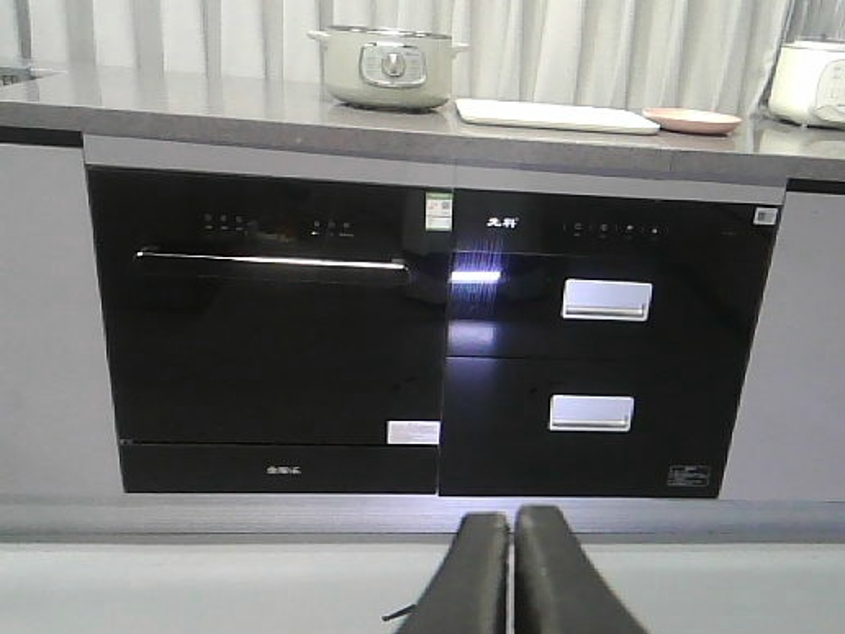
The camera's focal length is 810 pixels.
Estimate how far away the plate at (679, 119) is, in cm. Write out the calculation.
True size ≈ 18.3 cm
Endpoints: (643, 116), (736, 126)
Apparent size = √((736 - 643)² + (126 - 116)²) = 94 px
Distance = focal length × true size / apparent size = 810 × 18.3 / 94 = 157.7 cm
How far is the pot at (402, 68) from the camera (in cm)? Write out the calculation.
True size ≈ 23.7 cm
Endpoints: (323, 64), (450, 71)
Apparent size = √((450 - 323)² + (71 - 64)²) = 127 px
Distance = focal length × true size / apparent size = 810 × 23.7 / 127 = 151.2 cm
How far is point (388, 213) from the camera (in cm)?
138.8
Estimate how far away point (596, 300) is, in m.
1.499
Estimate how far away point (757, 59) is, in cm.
197.0
